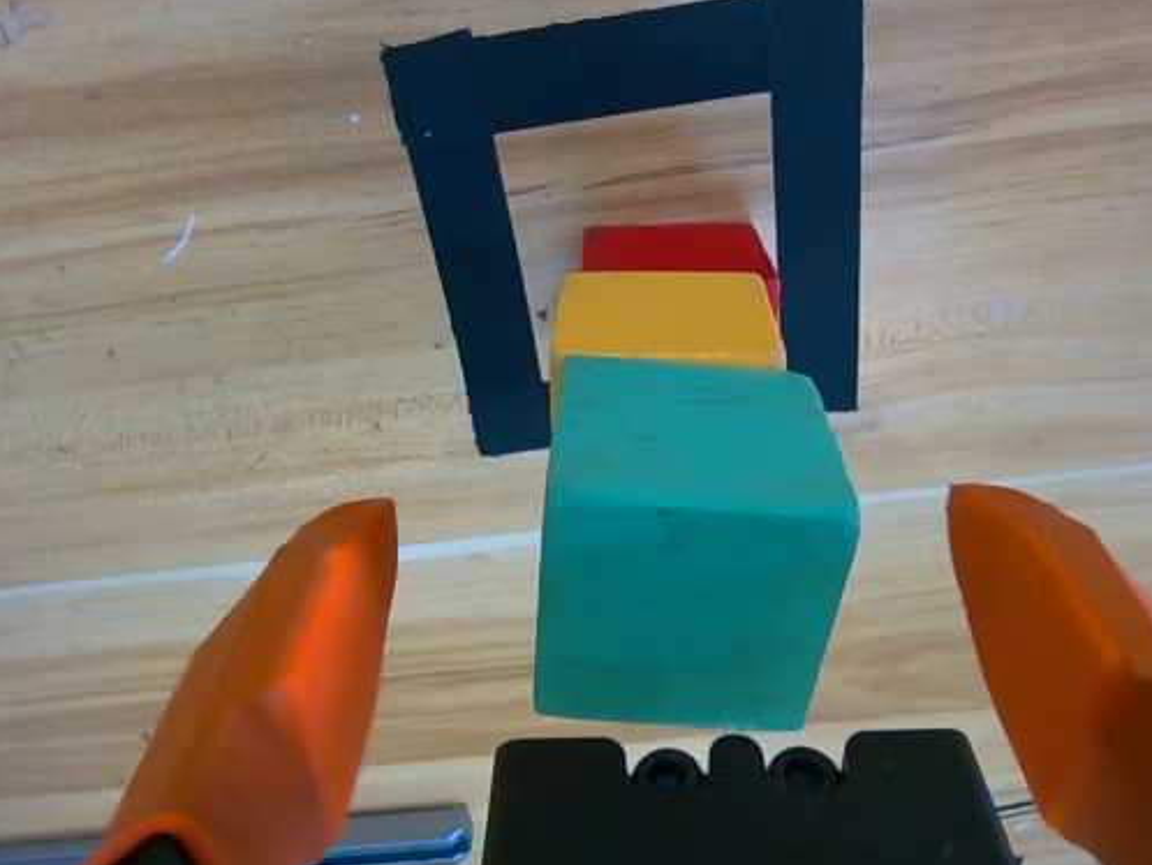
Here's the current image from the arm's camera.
**Question:** The green cube seen at x=699, y=514 width, in m? Answer in JSON.
**Answer:** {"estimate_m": 0.039}

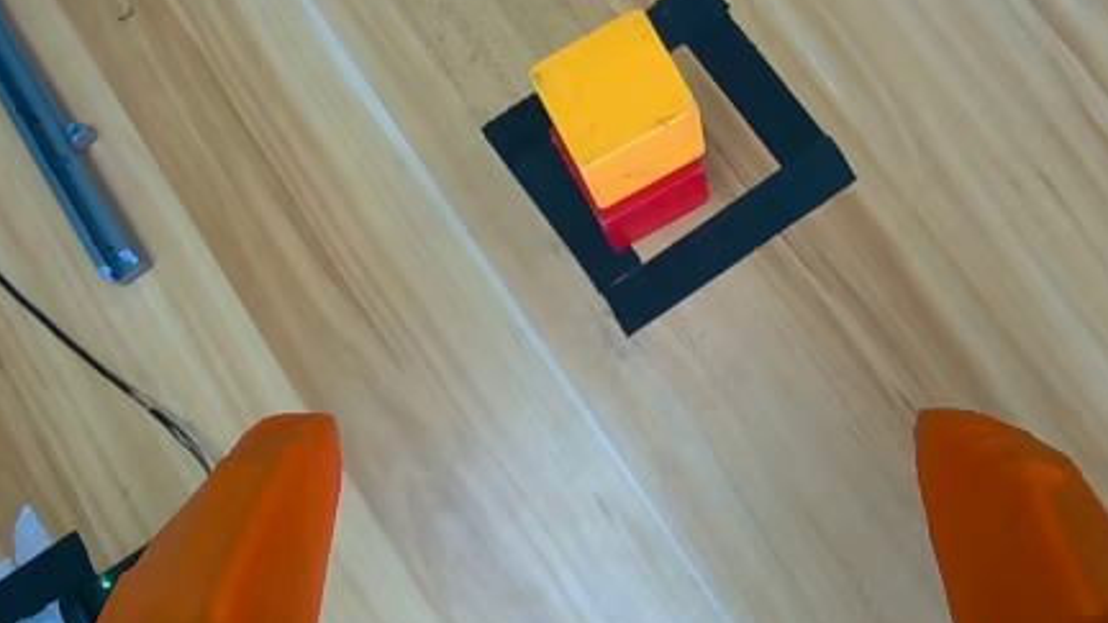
**Question:** The yellow cube seen at x=621, y=106 width, in m? Answer in JSON.
**Answer:** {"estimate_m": 0.041}

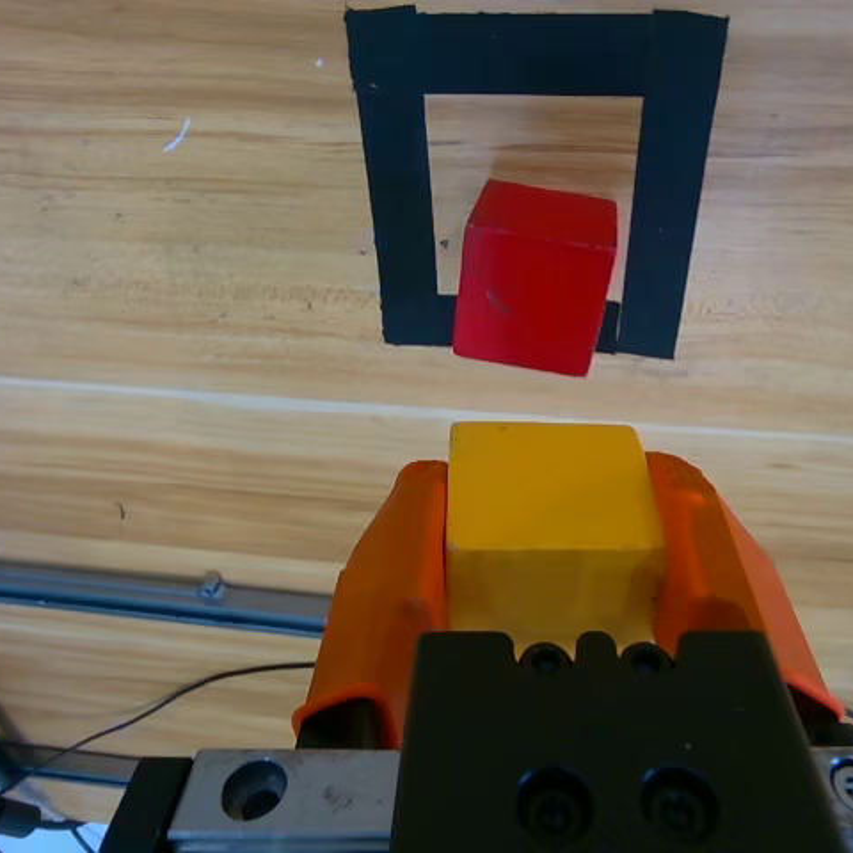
**Question:** The red cube seen at x=539, y=253 width, in m? Answer in JSON.
**Answer:** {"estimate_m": 0.039}

